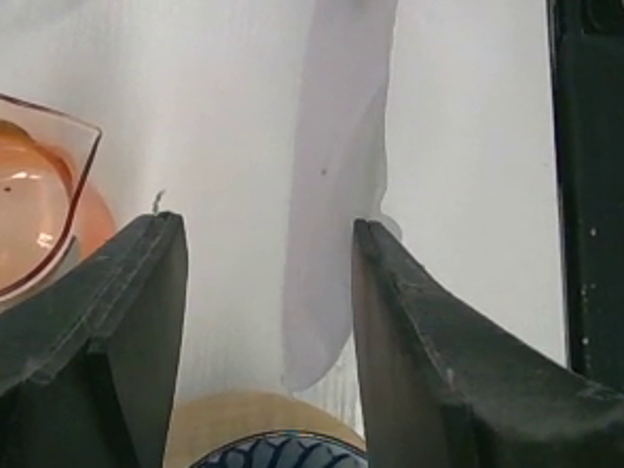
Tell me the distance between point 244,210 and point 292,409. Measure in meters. 0.131
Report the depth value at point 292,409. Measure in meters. 0.307
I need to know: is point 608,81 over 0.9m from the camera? No
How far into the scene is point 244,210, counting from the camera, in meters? 0.411
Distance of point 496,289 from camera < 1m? Yes
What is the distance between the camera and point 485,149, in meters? 0.443
